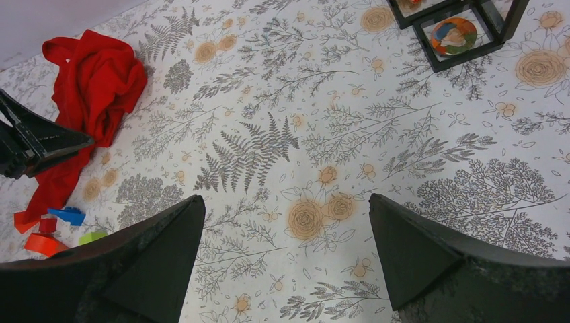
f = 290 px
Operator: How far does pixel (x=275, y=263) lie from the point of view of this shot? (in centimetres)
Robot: 32.4
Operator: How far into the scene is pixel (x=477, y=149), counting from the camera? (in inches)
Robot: 11.1
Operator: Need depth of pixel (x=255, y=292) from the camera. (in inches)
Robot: 12.7
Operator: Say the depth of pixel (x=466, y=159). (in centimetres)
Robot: 28.4
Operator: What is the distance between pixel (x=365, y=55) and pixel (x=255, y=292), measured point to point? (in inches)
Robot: 12.1
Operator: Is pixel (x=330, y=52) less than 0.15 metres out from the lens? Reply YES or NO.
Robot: NO
